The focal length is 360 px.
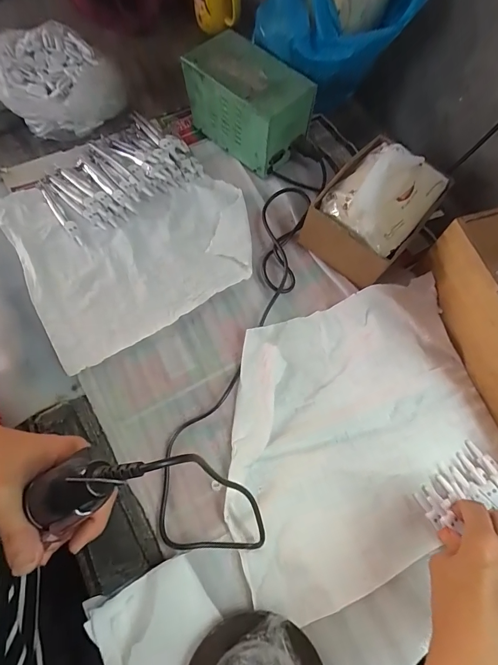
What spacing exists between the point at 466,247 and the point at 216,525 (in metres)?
0.374

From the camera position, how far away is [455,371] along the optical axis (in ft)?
1.328

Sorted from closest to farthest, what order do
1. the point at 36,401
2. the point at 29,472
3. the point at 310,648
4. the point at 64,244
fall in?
the point at 29,472, the point at 310,648, the point at 36,401, the point at 64,244

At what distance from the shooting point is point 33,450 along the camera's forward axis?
0.268 meters

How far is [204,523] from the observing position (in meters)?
0.349

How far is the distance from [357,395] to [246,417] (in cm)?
12.2

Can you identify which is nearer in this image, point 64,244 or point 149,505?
point 149,505

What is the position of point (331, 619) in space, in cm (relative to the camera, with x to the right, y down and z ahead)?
(7.2, 25.2, 31.5)

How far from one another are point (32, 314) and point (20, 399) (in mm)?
100

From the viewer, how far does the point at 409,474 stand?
0.365 meters

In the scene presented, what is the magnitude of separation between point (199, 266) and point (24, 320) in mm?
214

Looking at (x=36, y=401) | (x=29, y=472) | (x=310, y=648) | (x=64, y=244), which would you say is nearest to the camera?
(x=29, y=472)

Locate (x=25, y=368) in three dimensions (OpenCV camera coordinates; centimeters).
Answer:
(-24.6, 4.0, 39.6)

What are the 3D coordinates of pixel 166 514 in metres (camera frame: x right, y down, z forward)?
(-0.080, 0.177, 0.349)

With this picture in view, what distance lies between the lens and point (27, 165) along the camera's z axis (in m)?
0.494

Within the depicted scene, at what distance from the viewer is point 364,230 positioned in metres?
0.398

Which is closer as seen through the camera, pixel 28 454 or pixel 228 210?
pixel 28 454

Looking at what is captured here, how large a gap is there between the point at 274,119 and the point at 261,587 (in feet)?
1.648

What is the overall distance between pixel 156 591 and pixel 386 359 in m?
0.314

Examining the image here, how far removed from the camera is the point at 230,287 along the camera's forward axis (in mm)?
444

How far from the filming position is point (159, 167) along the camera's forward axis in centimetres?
48.9

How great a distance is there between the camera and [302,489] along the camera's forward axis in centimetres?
35.9

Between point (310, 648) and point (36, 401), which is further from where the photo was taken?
point (36, 401)
